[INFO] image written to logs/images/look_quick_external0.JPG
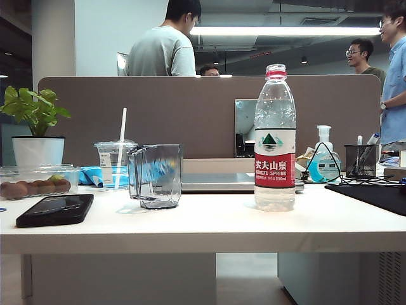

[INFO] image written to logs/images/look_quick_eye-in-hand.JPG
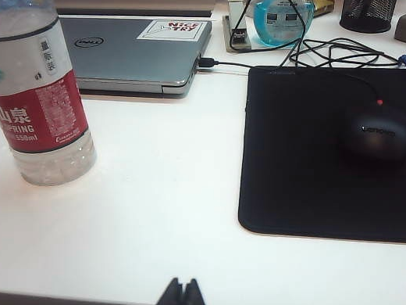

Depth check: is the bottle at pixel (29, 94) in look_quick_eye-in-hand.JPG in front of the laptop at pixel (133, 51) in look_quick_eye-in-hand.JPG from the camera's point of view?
yes

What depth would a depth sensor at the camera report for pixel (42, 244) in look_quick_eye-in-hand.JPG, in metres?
0.26 m.

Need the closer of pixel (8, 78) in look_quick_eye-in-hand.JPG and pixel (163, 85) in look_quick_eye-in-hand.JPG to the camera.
pixel (8, 78) in look_quick_eye-in-hand.JPG

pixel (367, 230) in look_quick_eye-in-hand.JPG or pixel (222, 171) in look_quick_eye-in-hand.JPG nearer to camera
Pixel (367, 230) in look_quick_eye-in-hand.JPG, it seems.

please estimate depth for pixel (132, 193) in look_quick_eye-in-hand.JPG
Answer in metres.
I'd say 0.29 m.

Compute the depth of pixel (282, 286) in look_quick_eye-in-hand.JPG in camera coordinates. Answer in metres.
0.22 m, roughly.

